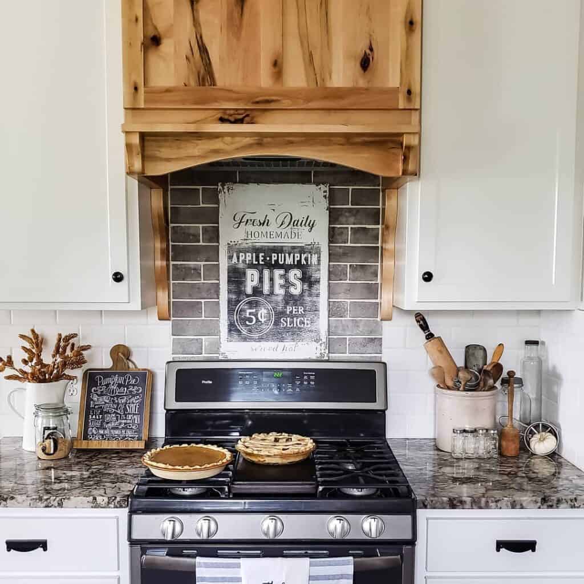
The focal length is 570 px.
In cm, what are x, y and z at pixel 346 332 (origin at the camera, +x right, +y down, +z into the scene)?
(21, 16, 221)

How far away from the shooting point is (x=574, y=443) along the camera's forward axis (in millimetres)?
1924

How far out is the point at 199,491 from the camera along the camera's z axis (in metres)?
1.64

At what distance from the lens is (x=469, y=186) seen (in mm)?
1789

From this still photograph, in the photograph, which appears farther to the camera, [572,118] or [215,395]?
[215,395]

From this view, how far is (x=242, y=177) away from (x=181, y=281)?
0.46m

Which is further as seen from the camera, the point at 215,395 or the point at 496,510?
the point at 215,395

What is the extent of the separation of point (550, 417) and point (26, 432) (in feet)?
6.24

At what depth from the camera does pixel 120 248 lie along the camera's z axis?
1811mm

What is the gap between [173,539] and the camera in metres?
1.57

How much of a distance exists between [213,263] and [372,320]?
2.13 feet

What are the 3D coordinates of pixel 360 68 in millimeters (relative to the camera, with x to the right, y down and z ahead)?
(198, -649, 1651)

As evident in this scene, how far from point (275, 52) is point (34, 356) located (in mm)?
1325

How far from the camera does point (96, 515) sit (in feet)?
5.36

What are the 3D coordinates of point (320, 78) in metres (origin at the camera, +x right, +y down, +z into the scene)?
(0.08, -0.62, 1.65)

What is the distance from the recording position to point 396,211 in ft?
6.62

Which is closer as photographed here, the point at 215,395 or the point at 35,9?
the point at 35,9

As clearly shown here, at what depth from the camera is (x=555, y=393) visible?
2051 millimetres

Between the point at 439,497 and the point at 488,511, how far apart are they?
5.8 inches

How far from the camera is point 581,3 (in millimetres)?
1759

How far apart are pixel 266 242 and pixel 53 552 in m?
1.23
